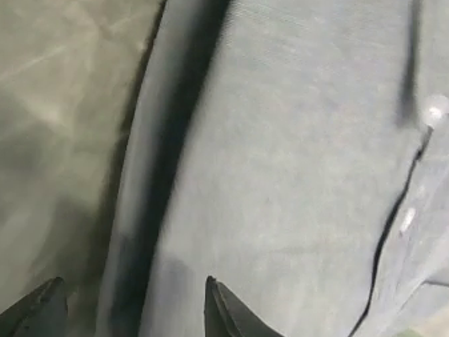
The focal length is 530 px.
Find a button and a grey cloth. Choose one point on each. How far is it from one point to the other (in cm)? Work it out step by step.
Button: pixel (436, 107), depth ≈ 18.3 cm
Grey cloth: pixel (371, 131), depth ≈ 18.5 cm
Gap in the image plane ≈ 2.4 cm
Depth gap = 18.5 - 18.3 = 0.2 cm
Straight-line distance = √(gap in the image plane² + depth gap²) = √(2.4² + 0.2²) = 2.4 cm
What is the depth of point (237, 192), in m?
0.167
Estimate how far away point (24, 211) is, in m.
0.160
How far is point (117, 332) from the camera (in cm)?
17.6
